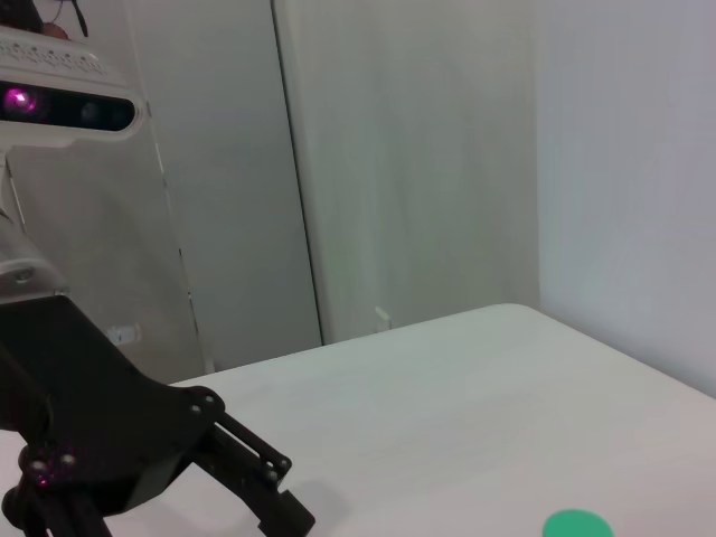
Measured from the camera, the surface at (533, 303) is 29.8 inches away.
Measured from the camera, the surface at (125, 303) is 87.3 inches away.
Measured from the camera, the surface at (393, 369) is 24.5 inches away.
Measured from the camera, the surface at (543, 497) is 16.9 inches away.
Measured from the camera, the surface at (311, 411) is 22.1 inches away.
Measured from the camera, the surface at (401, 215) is 57.6 inches away.
